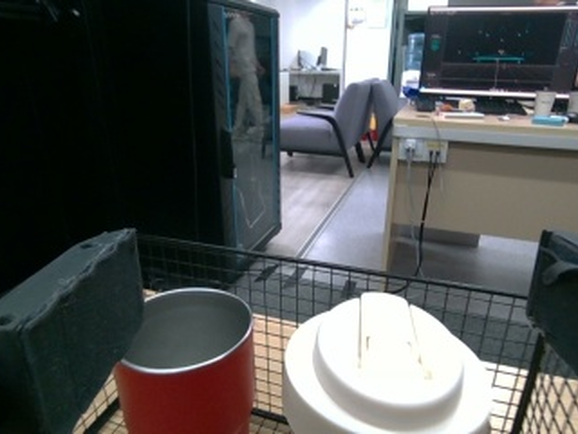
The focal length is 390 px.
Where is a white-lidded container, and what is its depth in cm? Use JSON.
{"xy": [387, 371], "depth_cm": 14.5}
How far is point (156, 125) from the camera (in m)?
1.332
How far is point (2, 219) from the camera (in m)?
1.133
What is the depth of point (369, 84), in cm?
321.7
